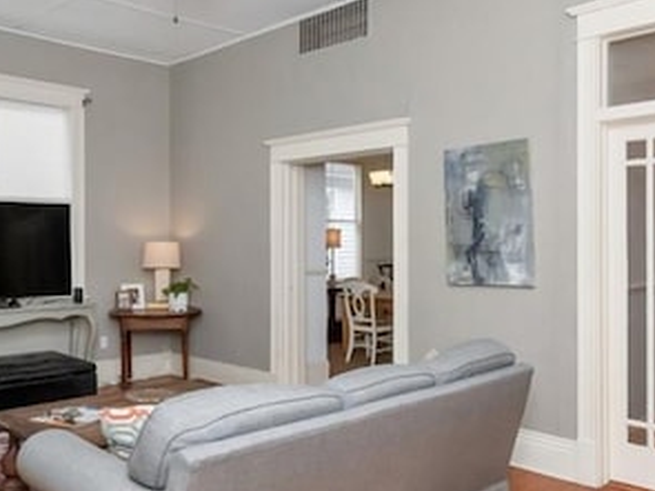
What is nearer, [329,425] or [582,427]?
[329,425]

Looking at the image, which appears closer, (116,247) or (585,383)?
(585,383)

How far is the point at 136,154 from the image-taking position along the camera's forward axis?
257 inches

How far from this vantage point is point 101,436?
2.93 metres

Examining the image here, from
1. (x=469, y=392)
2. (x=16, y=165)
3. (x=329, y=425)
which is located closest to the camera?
(x=329, y=425)

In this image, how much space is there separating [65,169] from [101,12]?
4.85 feet

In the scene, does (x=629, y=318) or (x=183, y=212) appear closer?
(x=629, y=318)

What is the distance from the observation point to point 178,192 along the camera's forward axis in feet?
22.0

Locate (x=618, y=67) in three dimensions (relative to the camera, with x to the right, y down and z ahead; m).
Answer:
(1.59, -0.97, 3.87)

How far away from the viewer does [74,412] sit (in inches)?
132

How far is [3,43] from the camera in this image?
18.5 feet

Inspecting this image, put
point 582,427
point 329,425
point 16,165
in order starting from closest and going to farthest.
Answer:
point 329,425, point 582,427, point 16,165

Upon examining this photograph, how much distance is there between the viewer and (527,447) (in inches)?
159

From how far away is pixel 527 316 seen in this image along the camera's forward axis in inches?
160

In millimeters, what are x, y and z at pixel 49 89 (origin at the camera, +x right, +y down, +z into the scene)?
(-2443, -1351, 5871)

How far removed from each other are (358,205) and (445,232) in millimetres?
5909

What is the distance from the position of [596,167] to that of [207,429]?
9.45 feet

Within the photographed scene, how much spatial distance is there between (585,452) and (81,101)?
4.99 metres

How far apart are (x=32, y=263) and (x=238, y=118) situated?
7.21 ft

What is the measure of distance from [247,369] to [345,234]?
4451 millimetres

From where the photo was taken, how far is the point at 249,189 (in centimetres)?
602

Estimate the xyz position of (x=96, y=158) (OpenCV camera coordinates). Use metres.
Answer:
(-2.16, -0.79, 6.21)

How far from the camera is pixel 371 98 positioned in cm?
498
